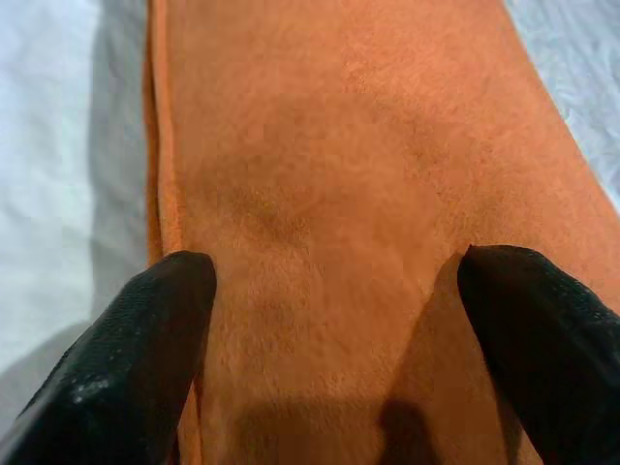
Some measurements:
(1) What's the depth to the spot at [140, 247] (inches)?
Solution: 5.7 inches.
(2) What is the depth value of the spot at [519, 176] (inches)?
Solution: 4.8 inches.
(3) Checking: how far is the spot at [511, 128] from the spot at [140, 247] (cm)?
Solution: 13.8 centimetres.
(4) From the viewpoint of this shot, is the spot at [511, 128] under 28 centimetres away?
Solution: Yes.
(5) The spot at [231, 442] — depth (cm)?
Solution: 8.3 centimetres.
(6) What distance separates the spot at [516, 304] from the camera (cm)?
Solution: 7.7 centimetres.
